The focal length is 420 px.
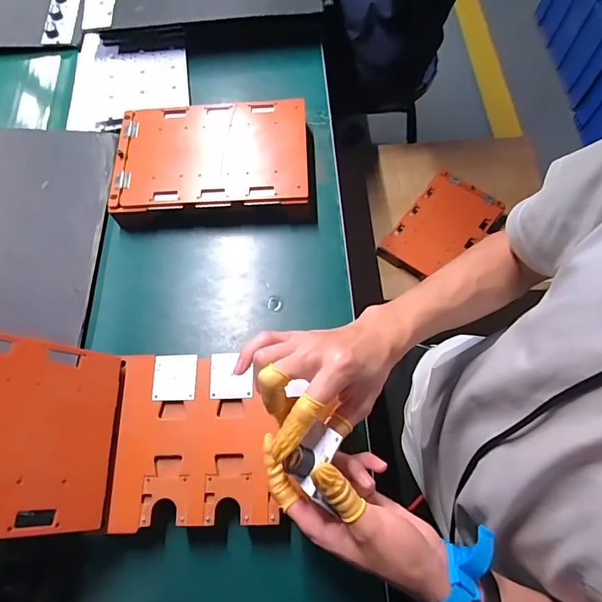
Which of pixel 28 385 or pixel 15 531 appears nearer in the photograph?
pixel 15 531

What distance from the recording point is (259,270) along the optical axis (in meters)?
0.524

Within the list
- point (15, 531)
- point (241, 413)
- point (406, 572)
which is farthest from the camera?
point (241, 413)

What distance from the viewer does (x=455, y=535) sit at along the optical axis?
0.470 metres

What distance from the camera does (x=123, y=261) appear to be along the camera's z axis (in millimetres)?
529

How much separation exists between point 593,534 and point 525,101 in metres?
1.647

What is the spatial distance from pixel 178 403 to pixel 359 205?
2.367ft

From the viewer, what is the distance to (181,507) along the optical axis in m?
0.389

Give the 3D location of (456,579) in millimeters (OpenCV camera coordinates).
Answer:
(110, 198, 299)

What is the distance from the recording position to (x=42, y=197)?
0.558 metres

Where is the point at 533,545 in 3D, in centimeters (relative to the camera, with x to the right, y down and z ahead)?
(18.0, 19.0, 33.1)

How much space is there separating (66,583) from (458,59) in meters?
1.151

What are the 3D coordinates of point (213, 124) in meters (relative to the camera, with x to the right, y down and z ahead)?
(-0.118, -0.236, 0.568)

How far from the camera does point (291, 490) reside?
332mm

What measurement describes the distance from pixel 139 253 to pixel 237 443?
0.281 meters

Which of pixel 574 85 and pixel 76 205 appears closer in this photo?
pixel 76 205

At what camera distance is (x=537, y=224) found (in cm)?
40.2

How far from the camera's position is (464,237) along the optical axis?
881 mm

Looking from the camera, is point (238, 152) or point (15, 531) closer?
point (15, 531)

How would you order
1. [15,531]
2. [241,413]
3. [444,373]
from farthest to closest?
[444,373] > [241,413] > [15,531]

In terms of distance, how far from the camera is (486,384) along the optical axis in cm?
38.3

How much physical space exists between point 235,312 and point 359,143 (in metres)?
1.084

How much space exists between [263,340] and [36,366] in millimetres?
211
